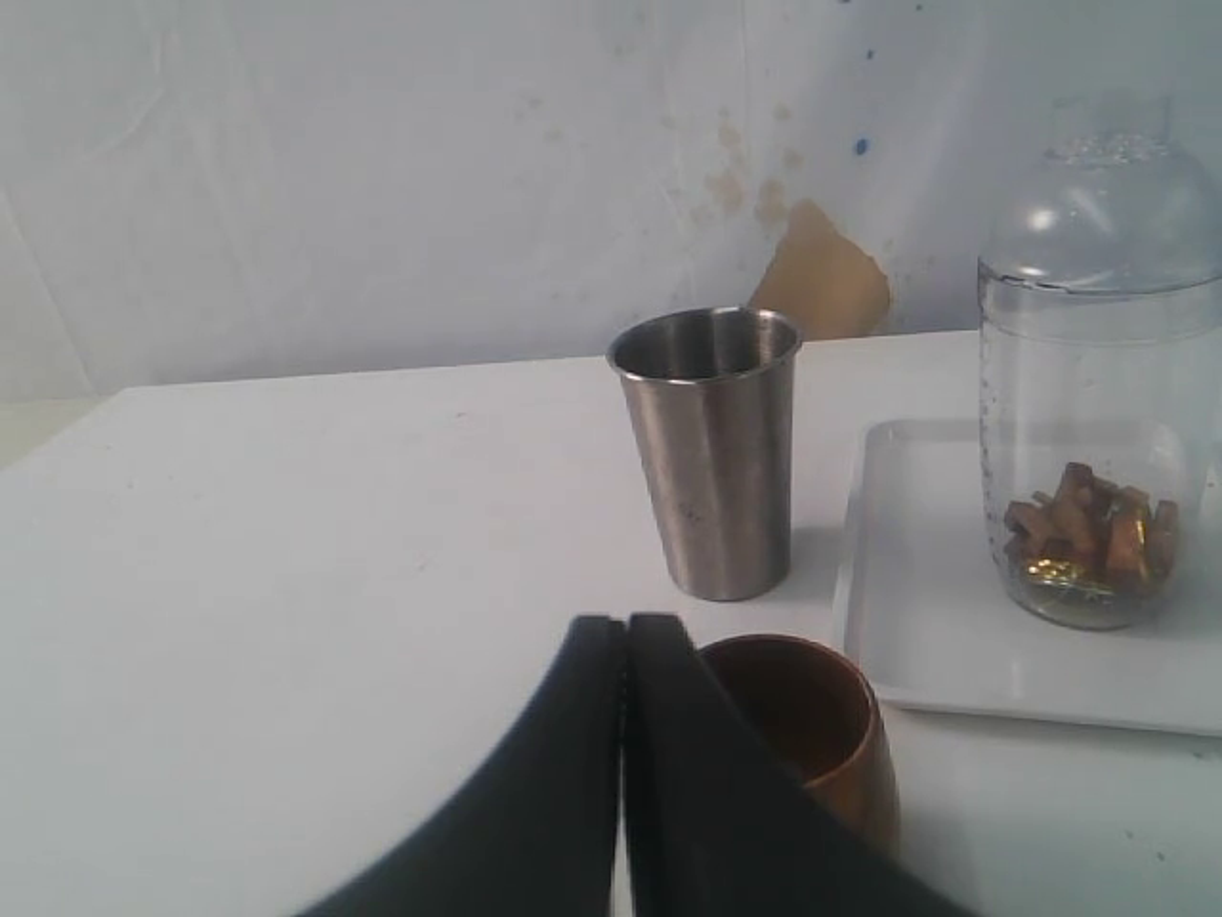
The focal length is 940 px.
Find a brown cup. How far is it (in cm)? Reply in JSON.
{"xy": [812, 734], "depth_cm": 29.3}
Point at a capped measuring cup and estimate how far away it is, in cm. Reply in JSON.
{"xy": [1093, 438], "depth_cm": 34.4}
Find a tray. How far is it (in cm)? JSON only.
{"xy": [913, 610], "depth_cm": 40.9}
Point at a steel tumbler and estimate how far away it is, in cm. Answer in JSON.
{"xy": [711, 461], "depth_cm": 38.5}
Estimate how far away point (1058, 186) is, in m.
0.332
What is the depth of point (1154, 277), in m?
0.317
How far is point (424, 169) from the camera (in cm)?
74.7
